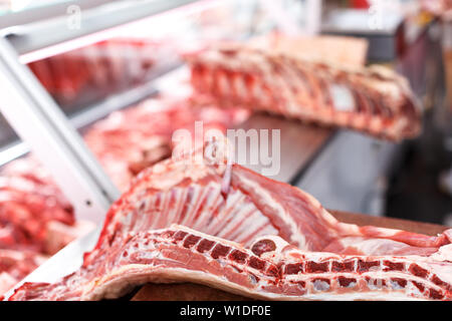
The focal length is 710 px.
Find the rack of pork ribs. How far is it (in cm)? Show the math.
Position in the image: (249, 245)
Edges: (23, 284), (451, 257)
Apparent size = √((451 − 23)² + (284 − 257)²) = 429 px
True size ≈ 53.5 cm
Depth = focal length × true size / apparent size = 710 × 53.5 / 429 = 88.5 cm
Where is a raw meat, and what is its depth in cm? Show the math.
Position in the image: (306, 88)
Edges: (186, 58), (419, 112)
Apparent size = √((419 − 186)² + (112 − 58)²) = 239 px
True size ≈ 56.4 cm
Depth = focal length × true size / apparent size = 710 × 56.4 / 239 = 167.5 cm
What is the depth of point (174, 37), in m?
2.00
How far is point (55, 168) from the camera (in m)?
1.11
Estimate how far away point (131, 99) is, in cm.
188.5
